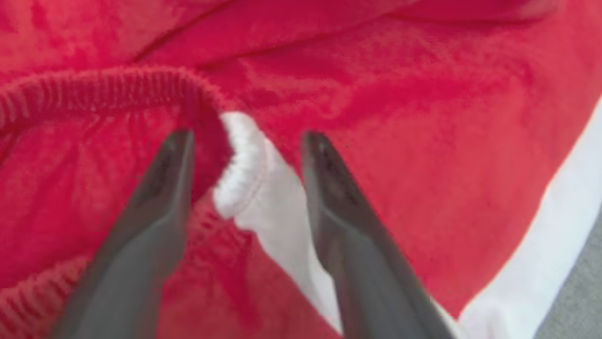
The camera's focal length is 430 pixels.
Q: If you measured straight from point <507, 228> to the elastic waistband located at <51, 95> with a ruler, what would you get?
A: 135 millimeters
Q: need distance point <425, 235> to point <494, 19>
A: 72 millimeters
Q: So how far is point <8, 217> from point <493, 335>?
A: 140 millimeters
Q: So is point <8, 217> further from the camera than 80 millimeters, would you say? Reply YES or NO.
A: YES
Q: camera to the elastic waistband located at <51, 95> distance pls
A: 104 millimeters
